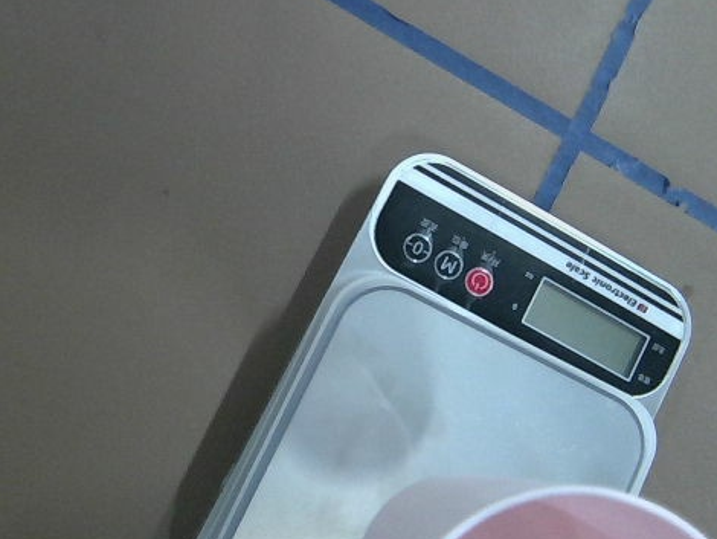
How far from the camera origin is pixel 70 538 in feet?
0.909

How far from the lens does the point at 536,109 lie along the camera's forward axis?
32.0 cm

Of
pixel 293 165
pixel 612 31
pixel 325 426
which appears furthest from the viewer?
pixel 612 31

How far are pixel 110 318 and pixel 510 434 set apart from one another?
16.4cm

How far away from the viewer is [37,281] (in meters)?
0.275

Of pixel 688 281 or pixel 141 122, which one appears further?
pixel 688 281

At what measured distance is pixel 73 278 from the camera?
278 millimetres

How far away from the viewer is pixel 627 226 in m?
0.329

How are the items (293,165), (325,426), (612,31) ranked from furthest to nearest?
(612,31) > (293,165) > (325,426)

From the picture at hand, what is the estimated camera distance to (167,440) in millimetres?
285

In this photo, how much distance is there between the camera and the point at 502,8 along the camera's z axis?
12.46 inches

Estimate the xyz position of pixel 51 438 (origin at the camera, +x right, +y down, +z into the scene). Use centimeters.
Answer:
(-12.2, 6.7, 27.6)

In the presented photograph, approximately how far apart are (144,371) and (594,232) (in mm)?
205

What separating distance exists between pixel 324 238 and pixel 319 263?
11 millimetres

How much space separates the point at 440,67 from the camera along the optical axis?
310mm

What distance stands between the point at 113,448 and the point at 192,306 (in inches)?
2.55

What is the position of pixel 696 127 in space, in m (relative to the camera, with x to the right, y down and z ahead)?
(0.156, -0.066, 0.336)

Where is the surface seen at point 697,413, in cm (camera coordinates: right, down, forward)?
(15.5, 6.6, 33.6)

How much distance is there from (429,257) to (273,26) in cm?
11.6

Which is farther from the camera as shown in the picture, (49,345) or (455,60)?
(455,60)

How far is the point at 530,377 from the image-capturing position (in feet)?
0.923

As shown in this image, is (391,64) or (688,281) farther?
(688,281)

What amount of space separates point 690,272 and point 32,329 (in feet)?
0.946
